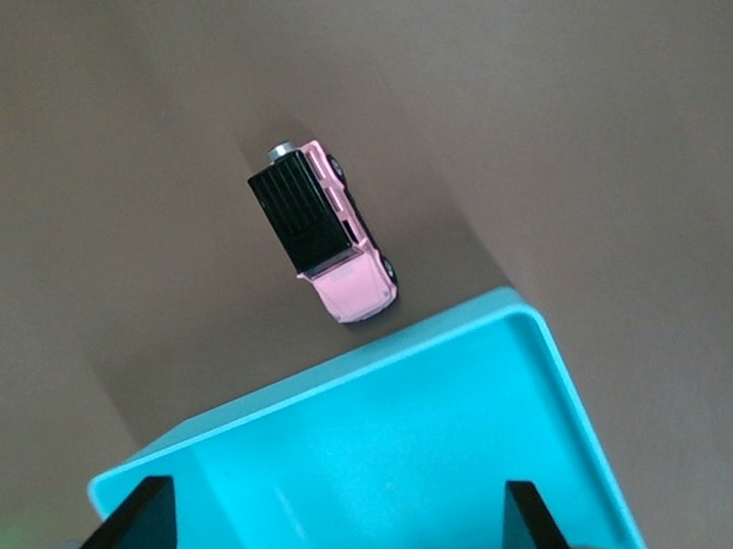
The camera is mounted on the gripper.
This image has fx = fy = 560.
Of the two, pixel 654,133 and pixel 157,238, which one is farther back?
pixel 157,238
Can you tell how far the jeep is from the camera? Give it in inches. Leave out the unit. (Use 'absent' if it's out of view.)
14.4
what depth is pixel 47,222 at
Give it in inches. Leave out the unit.
17.9
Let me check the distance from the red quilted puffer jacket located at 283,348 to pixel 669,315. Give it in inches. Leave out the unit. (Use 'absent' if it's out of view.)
absent
